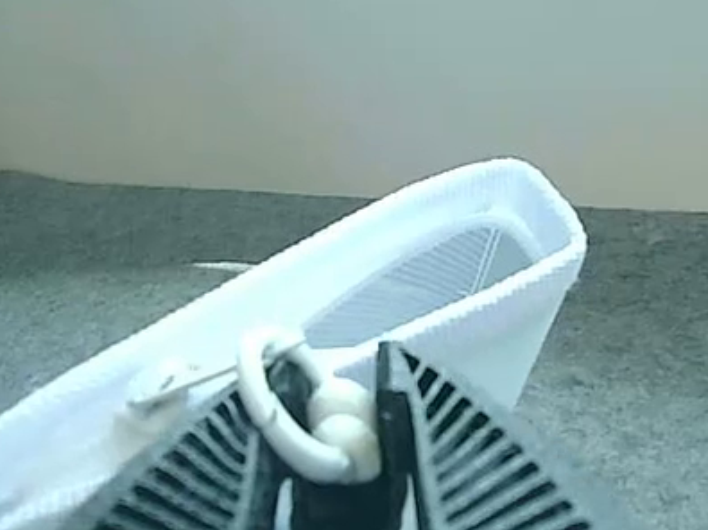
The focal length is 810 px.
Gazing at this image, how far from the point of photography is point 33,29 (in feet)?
2.373

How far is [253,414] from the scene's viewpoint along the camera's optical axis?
0.367 feet

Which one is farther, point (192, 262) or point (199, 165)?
point (199, 165)

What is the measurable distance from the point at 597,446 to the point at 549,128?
0.857 ft

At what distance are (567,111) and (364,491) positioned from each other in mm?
485

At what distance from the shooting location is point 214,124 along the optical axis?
2.314 feet

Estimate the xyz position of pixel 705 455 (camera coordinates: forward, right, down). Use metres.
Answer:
(0.372, 0.163, 0.089)

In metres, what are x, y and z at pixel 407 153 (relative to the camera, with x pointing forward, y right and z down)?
(0.638, 0.043, -0.089)

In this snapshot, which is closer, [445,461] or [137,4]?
[445,461]

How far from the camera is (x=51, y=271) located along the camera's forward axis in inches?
25.80

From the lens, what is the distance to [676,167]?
0.550 metres

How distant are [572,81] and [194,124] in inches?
13.28

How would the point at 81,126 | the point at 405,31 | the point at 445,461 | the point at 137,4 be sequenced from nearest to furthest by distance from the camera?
1. the point at 445,461
2. the point at 405,31
3. the point at 137,4
4. the point at 81,126

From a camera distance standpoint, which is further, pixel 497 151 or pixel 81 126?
pixel 81 126

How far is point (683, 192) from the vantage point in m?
0.559

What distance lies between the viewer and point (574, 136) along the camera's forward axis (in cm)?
56.9

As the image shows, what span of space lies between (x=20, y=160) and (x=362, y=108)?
0.406 m

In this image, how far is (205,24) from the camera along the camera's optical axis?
0.641 meters

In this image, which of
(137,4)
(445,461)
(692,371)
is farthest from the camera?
(137,4)

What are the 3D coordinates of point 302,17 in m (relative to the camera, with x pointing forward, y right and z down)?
(0.601, -0.039, -0.187)

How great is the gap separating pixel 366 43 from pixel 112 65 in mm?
249

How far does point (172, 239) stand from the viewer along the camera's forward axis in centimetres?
65.0
